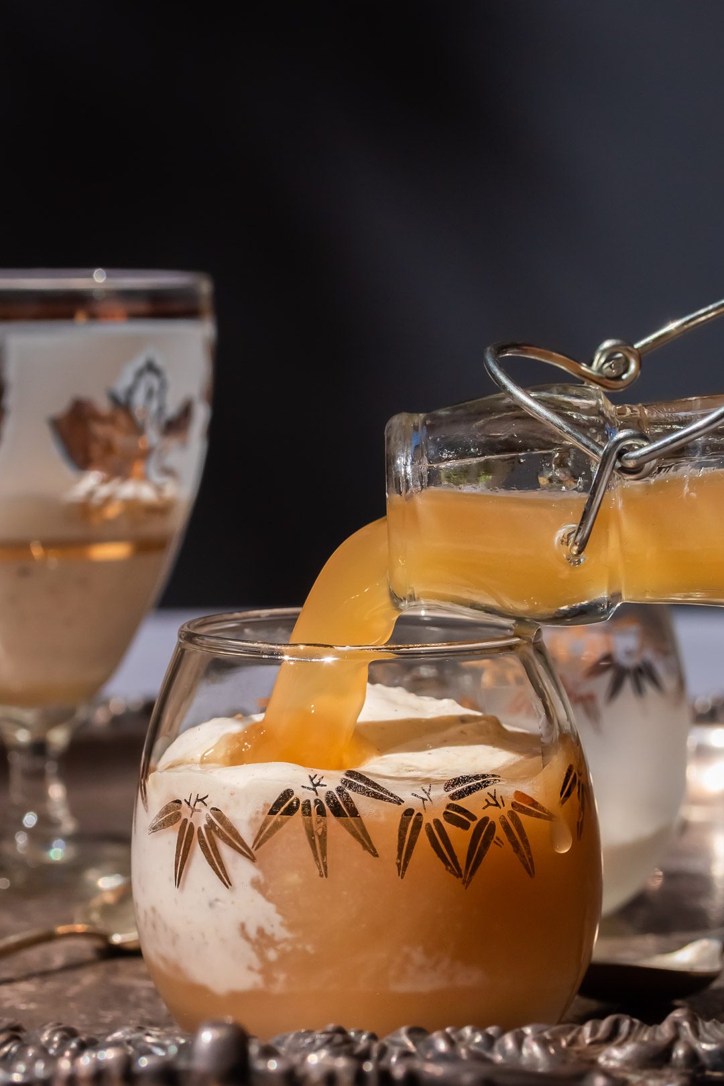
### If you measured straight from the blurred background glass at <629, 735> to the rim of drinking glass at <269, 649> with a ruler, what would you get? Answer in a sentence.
It's about 4.8 inches.

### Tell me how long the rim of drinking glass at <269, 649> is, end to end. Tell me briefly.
Somewhere around 2.6 inches.

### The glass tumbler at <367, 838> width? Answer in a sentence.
That'd be about 3.3 inches.

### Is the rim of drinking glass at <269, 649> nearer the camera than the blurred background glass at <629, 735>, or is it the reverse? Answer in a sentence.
I'd say the rim of drinking glass.

